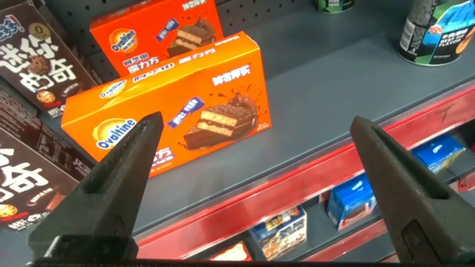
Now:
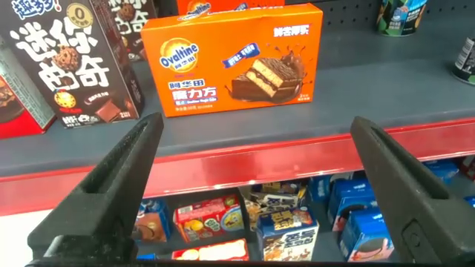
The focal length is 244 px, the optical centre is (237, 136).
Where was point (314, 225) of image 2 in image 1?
[302, 214]
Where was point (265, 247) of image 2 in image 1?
[263, 246]
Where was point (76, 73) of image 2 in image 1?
[3, 185]
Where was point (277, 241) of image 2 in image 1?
[273, 238]
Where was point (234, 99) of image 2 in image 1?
[191, 150]
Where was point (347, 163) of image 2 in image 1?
[321, 186]
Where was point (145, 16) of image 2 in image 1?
[64, 64]
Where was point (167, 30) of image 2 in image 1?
[93, 116]
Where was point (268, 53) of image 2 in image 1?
[213, 102]
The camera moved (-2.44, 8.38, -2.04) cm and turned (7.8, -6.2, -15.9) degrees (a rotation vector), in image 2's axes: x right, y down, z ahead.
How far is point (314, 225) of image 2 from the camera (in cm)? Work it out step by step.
Same point in image 1: (302, 214)
Lens distortion: small
Corrected for the turn = (302, 214) rotated by (-7.8, 6.2, 15.9) degrees = (305, 276)
Shift in y = 276 - 225 = 51 px
Pixels from centre = 276 - 136 = 140 px
Depth = (focal length · move down - pixels from centre · move ahead) / shift = (244 · 8.38 - 140 · (-2.04)) / 51 = (2044.72 - (-285.6)) / 51 = 2330.32 / 51 = 45.7 cm
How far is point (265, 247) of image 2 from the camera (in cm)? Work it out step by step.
Same point in image 1: (263, 246)
Lens distortion: small
Corrected for the turn = (263, 246) rotated by (-7.8, 6.2, 15.9) degrees = (254, 297)
Shift in y = 297 - 247 = 50 px
Pixels from centre = 297 - 136 = 161 px
Depth = (focal length · move down - pixels from centre · move ahead) / shift = (244 · 8.38 - 161 · (-2.04)) / 50 = (2044.72 - (-328.44)) / 50 = 2373.16 / 50 = 47.5 cm
